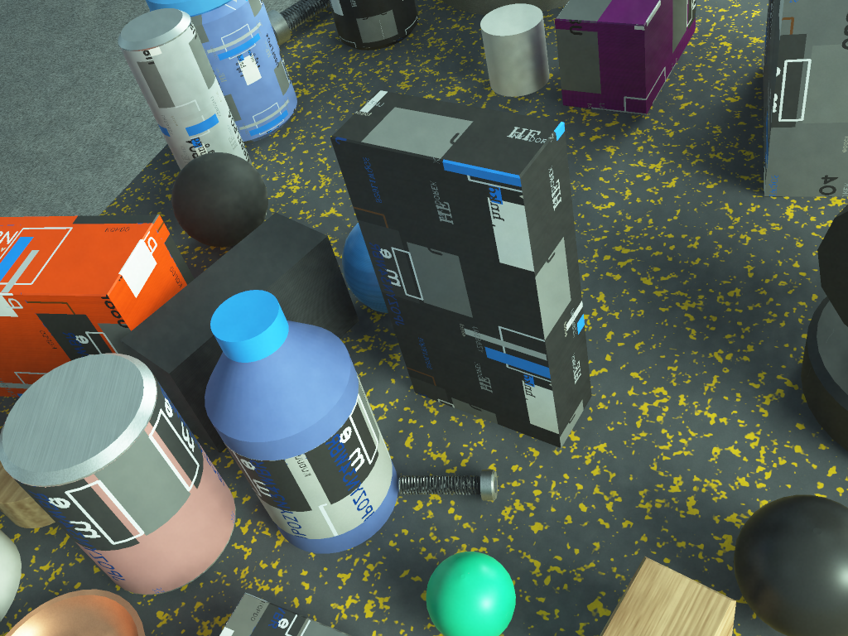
Give me the depth of pixel (238, 124). Roughly is fine.
approximately 70 centimeters
Relative to the ball at (470, 595), how far back does pixel (119, 614) sit? Roughly is fine.
approximately 6 centimeters
What distance is the can at (119, 472) from the camera at? Roughly is fine.
approximately 37 centimeters
Tell me the distance from the viewpoint to pixel (553, 615). Roughly is fine.
approximately 39 centimeters
For the log: distance between the cylinder at (515, 50) and the ball at (470, 595)? Roughly is fine.
approximately 44 centimeters
